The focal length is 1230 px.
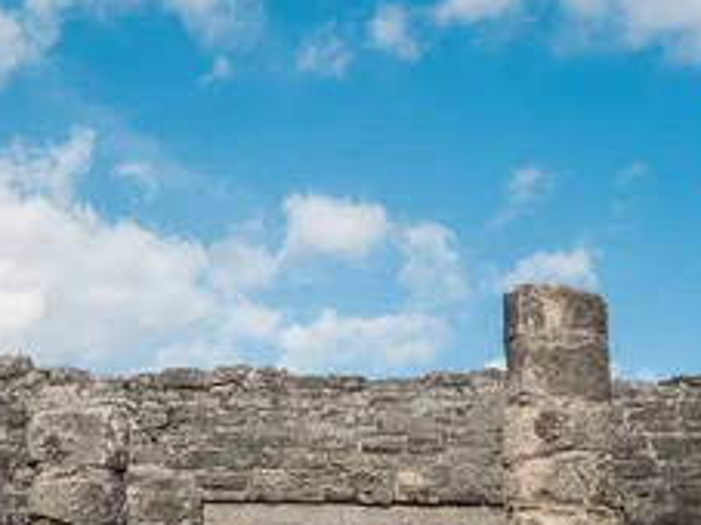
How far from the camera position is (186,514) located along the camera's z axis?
10600 mm

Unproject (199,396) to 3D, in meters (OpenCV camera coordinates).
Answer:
(-1.36, 1.21, 10.99)

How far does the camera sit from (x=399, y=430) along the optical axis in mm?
10797

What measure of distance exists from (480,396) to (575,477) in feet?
15.4

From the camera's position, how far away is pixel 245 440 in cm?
1082

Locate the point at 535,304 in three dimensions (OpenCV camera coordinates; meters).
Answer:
(0.98, 0.23, 6.52)

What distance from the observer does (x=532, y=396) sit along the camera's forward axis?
635 cm

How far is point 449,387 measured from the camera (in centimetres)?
1093

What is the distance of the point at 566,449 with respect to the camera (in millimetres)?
6230

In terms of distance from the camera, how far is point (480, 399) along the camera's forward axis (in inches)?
428

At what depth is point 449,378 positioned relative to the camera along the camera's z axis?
11.0 meters

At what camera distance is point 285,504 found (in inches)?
418

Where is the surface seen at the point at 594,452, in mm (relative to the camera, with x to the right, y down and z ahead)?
(1241, 971, 6247)
